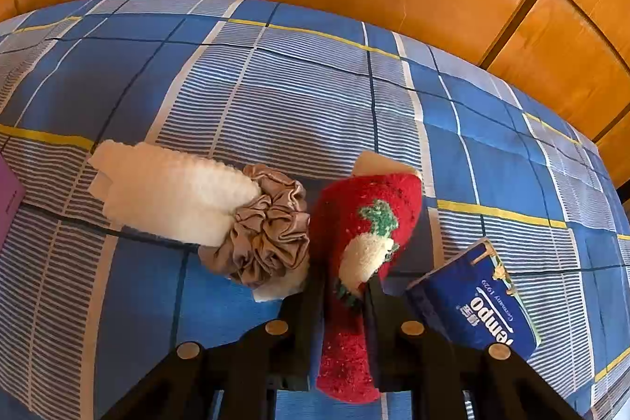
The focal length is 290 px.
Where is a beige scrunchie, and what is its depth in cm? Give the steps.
Position in the image: (268, 234)
Opposite edges: (234, 214), (305, 254)
Span in pixels = sqrt((305 - 234)^2 + (254 - 214)^2) = 81 px
Real span ≈ 3.0 cm
Depth = focal length * real span / span in pixels = 290 * 3.0 / 81 = 10.7 cm
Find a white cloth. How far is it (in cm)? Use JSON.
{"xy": [170, 192], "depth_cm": 8.3}
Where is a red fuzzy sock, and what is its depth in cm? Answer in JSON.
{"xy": [362, 239], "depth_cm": 10.5}
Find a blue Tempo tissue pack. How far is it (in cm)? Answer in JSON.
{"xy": [479, 300], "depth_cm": 11.6}
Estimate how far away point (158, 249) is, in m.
0.109
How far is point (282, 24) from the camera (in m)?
0.225
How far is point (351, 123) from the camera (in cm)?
18.2
